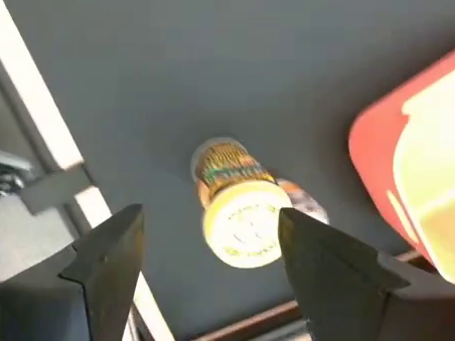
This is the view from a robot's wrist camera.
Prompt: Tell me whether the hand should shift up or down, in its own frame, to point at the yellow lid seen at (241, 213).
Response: It's down.

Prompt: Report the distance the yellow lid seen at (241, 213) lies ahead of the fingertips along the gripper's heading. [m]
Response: Still 0.056 metres.

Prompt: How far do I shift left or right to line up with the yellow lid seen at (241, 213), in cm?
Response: Should be 2.0 centimetres right.

